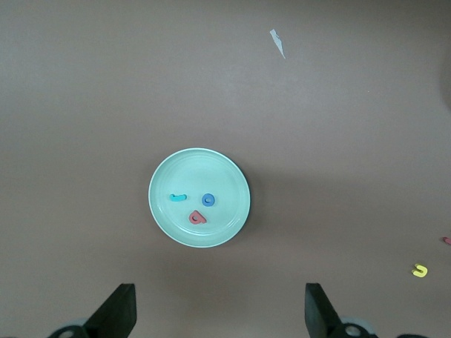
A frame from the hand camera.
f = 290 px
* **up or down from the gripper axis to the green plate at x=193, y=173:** Up
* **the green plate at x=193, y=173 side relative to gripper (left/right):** Left
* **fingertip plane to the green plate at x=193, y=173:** 15.8 in
